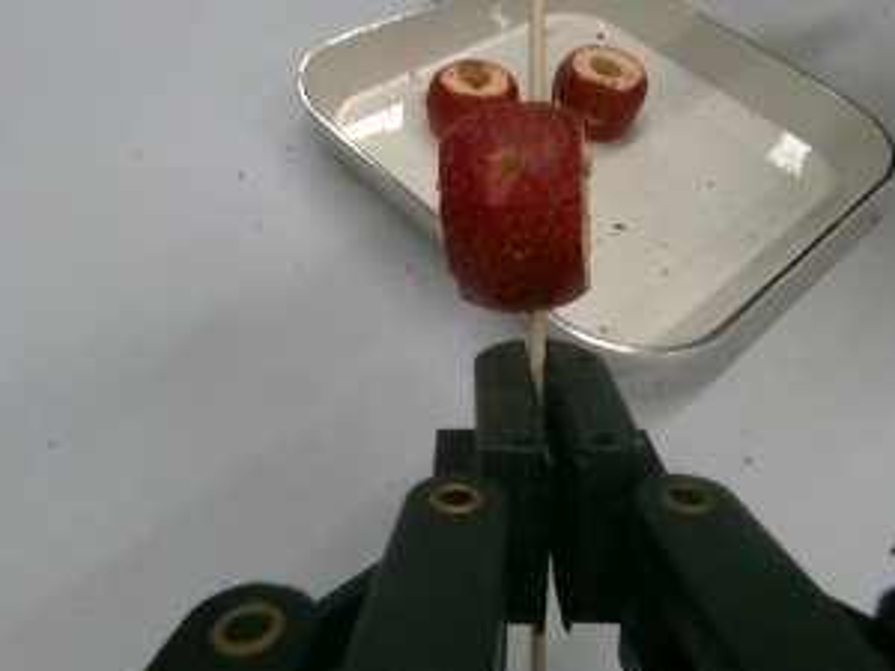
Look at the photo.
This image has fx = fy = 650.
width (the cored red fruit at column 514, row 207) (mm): 18
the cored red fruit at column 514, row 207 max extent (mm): 25
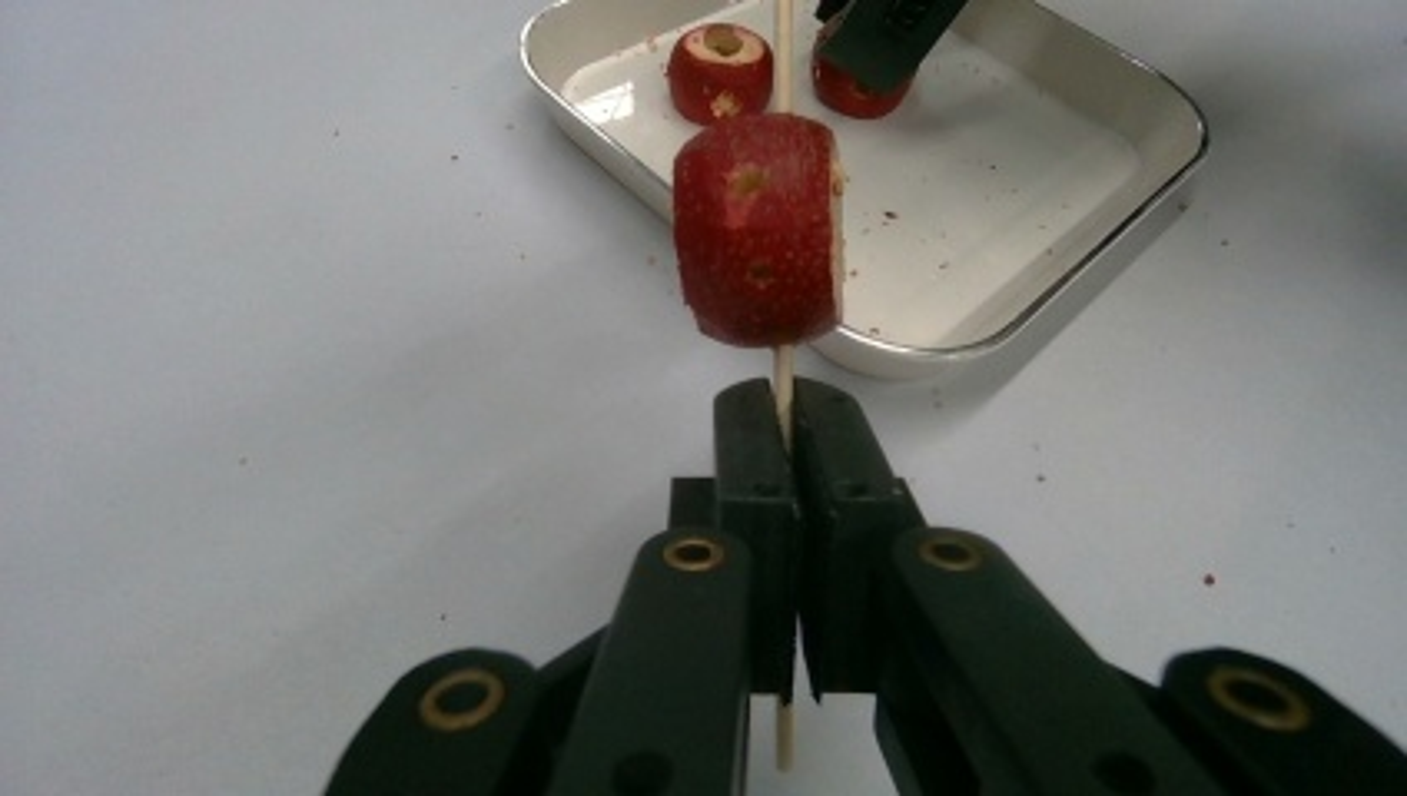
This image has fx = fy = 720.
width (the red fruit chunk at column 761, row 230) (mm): 17
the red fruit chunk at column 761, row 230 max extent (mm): 25
